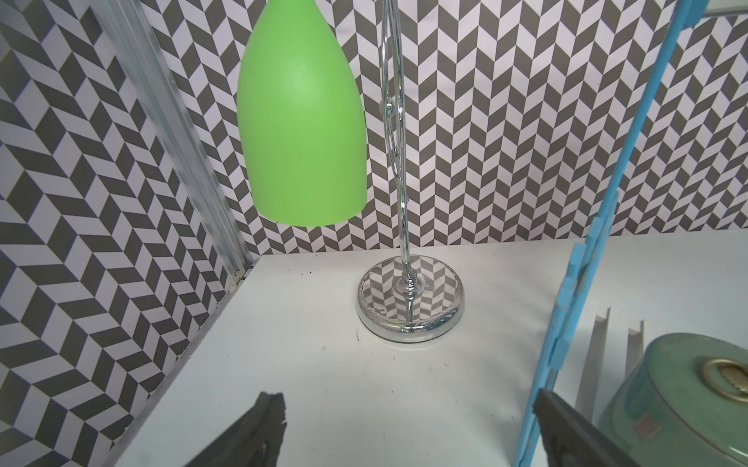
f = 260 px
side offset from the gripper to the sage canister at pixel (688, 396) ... Right 16.9 cm.
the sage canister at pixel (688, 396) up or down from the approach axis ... Down.
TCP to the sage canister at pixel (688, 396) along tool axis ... 3.7 cm.
